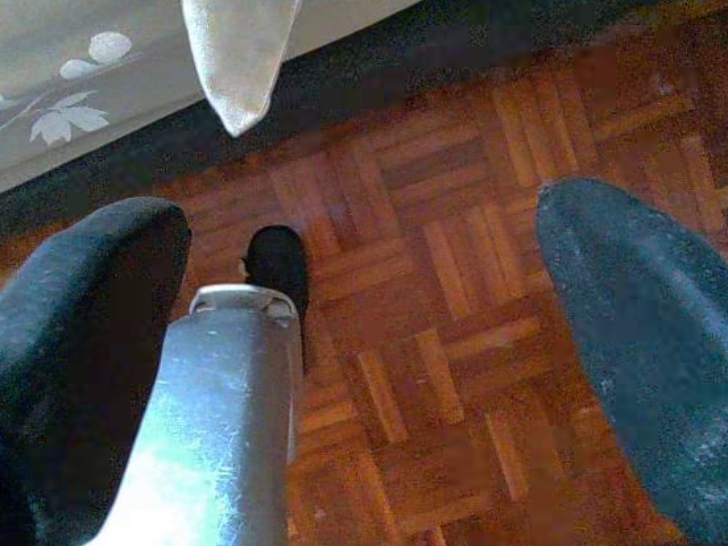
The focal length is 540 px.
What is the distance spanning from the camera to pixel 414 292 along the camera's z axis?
2.172ft

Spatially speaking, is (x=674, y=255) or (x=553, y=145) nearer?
(x=674, y=255)

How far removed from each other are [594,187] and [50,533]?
8.8 cm

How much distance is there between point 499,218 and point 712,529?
609mm

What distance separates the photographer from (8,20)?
21.8 centimetres

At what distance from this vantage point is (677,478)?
0.066m

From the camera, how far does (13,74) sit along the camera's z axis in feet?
0.795

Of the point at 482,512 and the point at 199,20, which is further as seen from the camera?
the point at 482,512

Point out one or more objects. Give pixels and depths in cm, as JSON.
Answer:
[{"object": "parquet floor", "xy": [468, 298], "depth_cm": 66.4}]

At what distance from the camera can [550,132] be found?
2.082 feet

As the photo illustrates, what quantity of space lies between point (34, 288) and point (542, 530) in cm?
77.5

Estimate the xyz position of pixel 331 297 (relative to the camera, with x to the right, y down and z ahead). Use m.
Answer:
(-0.040, 0.029, 0.662)

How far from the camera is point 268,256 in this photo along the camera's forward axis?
627 mm

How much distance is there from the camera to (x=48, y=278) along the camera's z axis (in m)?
0.065

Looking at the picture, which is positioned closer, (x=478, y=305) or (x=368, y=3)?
(x=368, y=3)

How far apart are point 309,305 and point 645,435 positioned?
0.603 m

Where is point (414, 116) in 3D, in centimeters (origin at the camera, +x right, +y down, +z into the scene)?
(6.0, -18.6, 62.6)

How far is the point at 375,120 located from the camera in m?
0.625
